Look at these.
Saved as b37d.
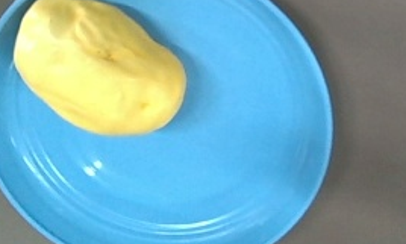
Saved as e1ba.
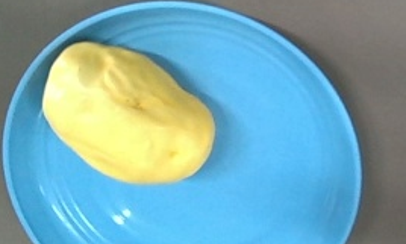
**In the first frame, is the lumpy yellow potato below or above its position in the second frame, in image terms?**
above

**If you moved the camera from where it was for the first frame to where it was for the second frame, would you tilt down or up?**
up

